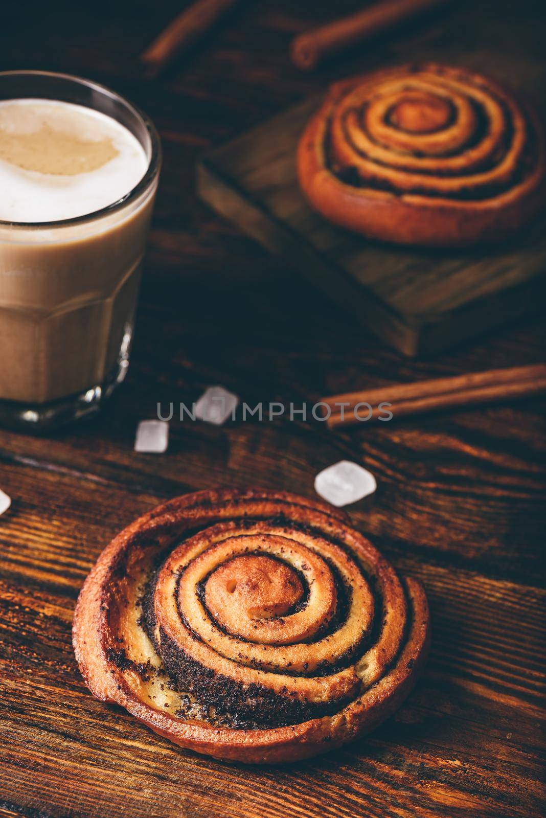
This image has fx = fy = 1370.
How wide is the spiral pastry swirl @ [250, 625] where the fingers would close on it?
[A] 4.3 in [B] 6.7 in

A

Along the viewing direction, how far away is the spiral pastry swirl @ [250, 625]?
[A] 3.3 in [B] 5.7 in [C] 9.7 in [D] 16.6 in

D

